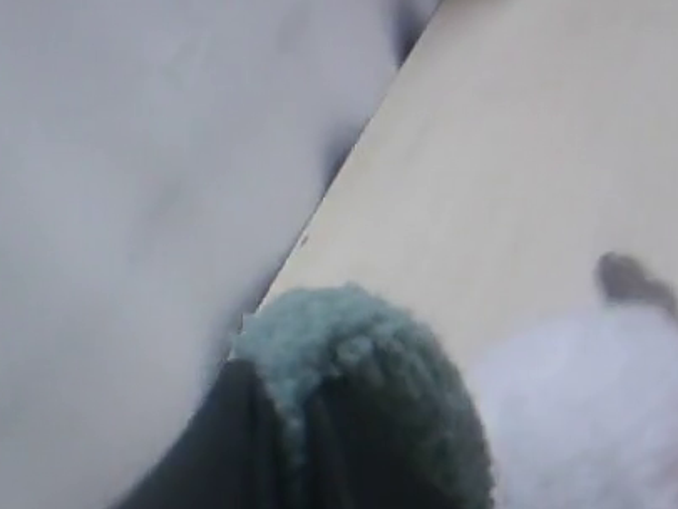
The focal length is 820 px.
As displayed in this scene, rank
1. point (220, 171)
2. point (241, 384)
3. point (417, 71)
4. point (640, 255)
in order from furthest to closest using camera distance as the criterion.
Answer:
point (417, 71)
point (220, 171)
point (640, 255)
point (241, 384)

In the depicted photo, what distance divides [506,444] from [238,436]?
160 mm

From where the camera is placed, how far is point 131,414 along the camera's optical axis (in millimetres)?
512

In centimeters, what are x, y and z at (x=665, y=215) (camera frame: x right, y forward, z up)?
(19.6, 51.2, 2.4)

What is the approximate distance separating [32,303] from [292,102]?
27.5 cm

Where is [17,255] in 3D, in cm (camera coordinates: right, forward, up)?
(-17.3, 43.5, 0.0)

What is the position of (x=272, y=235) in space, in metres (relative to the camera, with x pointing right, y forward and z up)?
(-0.051, 0.624, 0.015)

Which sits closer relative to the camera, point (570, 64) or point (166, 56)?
point (166, 56)

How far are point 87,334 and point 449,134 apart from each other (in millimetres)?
326

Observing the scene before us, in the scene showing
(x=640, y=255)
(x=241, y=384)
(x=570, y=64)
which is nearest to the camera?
(x=241, y=384)

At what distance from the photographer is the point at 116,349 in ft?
1.64

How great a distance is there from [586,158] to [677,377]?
1.201 feet

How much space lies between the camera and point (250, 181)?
60.0 centimetres

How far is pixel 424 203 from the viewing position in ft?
1.99

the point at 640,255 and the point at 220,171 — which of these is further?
the point at 220,171

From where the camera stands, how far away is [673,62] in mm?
610

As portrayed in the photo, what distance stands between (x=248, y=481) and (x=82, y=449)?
0.43m

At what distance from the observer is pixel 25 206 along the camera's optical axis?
1.435ft

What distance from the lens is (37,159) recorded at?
0.44m

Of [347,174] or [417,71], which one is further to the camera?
[417,71]

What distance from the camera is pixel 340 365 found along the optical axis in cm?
11.5

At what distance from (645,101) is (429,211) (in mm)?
167

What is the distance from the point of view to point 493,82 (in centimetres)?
68.3
